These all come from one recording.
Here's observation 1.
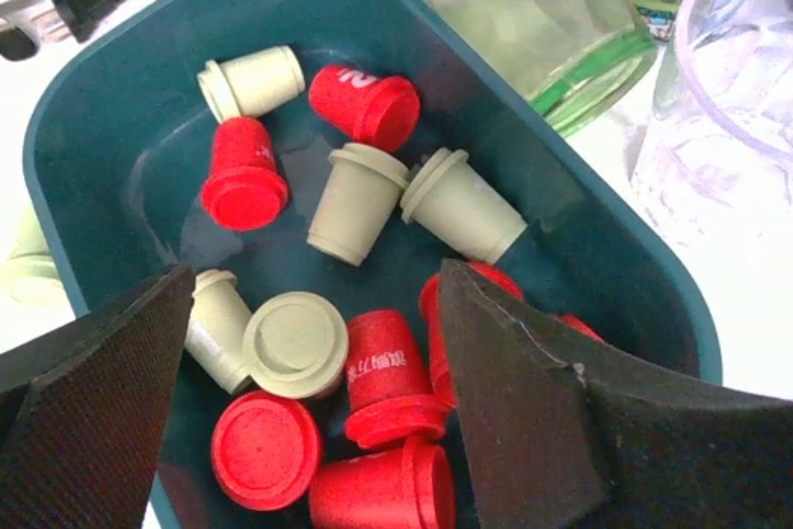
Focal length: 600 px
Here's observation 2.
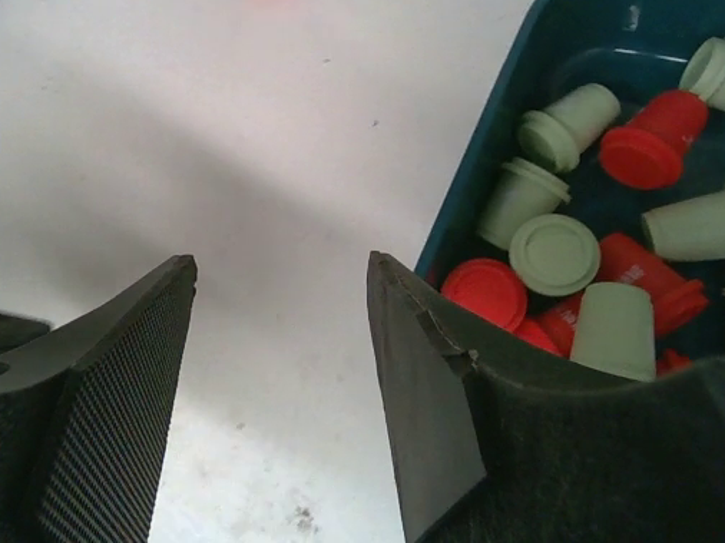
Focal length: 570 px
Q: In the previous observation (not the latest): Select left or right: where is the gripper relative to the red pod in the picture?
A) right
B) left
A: A
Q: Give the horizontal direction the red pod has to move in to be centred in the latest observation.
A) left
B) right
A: A
